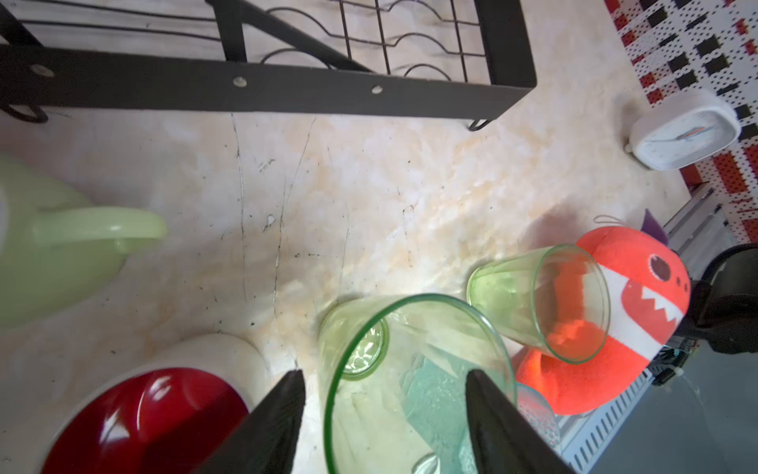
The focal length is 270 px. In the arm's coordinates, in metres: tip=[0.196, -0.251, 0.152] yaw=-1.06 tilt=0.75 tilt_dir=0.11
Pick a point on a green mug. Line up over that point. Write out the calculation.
Green mug: pixel (67, 242)
Where the gripper would land: (326, 333)
Gap right in the image ≈ -0.120 m
Gap up in the image ≈ 0.050 m
Image right, in the arm's axes = (cos(yaw), sin(yaw)) = (cos(-1.06), sin(-1.06)) = (0.489, -0.872)
Image up, in the arm's axes = (-sin(yaw), cos(yaw)) = (0.872, 0.489)
Move = gap right × image right + gap up × image up = -0.120 × (0.489, -0.872) + 0.050 × (0.872, 0.489) = (-0.015, 0.129) m
New position = tip + move = (0.196, -0.251) + (-0.015, 0.129) = (0.181, -0.122) m
Distance to move = √((-0.015)² + 0.129²) = 0.130 m
Lined up already (within 0.02 m)? 0.130 ≥ 0.02, so no
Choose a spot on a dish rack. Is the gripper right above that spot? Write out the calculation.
Dish rack: pixel (469, 36)
Where the gripper would land: (326, 333)
Gap right in the image ≈ 0.148 m
Gap up in the image ≈ 0.303 m
Image right, in the arm's axes = (cos(yaw), sin(yaw)) = (cos(-1.06), sin(-1.06)) = (0.489, -0.872)
Image up, in the arm's axes = (-sin(yaw), cos(yaw)) = (0.872, 0.489)
Move = gap right × image right + gap up × image up = 0.148 × (0.489, -0.872) + 0.303 × (0.872, 0.489) = (0.337, 0.019) m
New position = tip + move = (0.196, -0.251) + (0.337, 0.019) = (0.533, -0.232) m
Distance to move = √(0.337² + 0.019²) = 0.338 m
Lined up (within 0.02 m)? 0.338 ≥ 0.02, so no
